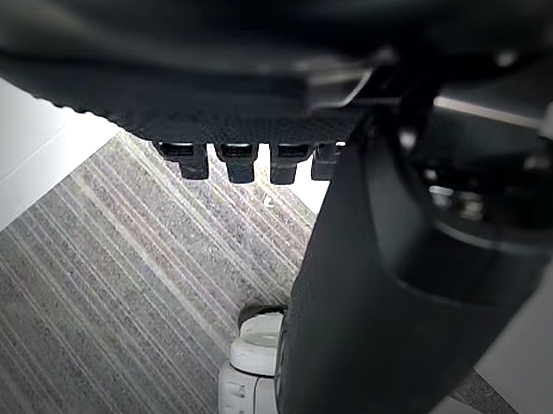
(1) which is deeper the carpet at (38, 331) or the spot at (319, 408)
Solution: The carpet at (38, 331).
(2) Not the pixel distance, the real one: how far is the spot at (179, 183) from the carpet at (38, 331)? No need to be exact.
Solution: 36 cm.
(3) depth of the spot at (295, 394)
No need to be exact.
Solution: 8 cm.
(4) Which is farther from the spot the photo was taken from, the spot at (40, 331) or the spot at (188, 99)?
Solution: The spot at (40, 331).
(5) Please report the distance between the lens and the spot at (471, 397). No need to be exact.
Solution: 55 cm.
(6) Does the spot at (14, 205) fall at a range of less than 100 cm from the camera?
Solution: Yes.
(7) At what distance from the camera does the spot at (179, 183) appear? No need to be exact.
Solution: 65 cm.
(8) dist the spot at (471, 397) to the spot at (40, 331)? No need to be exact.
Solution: 72 cm.
